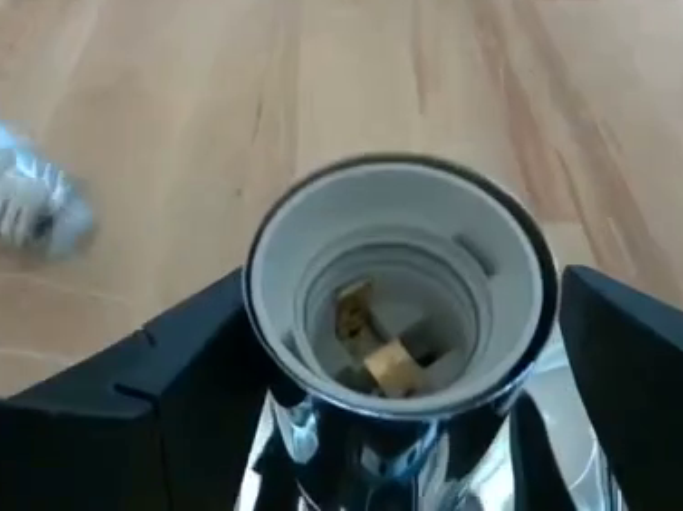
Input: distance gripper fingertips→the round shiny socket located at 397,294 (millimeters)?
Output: It's 6 mm.
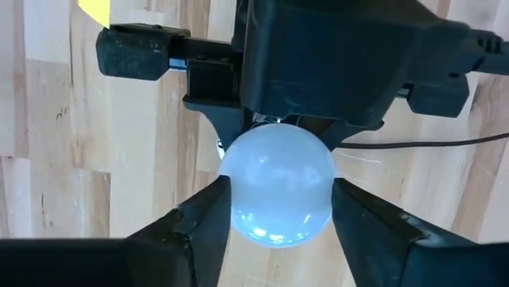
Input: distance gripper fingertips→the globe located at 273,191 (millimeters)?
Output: It's 5 mm.
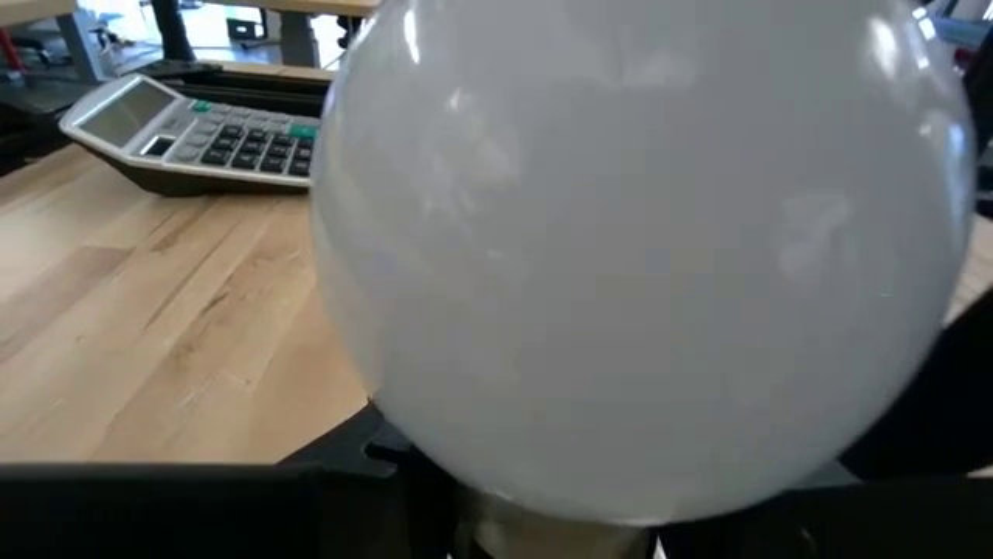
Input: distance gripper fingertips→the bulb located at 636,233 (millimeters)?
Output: It's 68 mm.
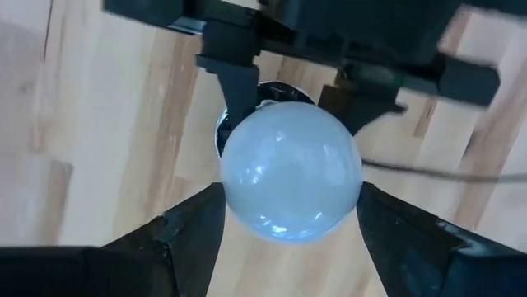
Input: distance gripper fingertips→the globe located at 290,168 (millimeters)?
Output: It's 18 mm.
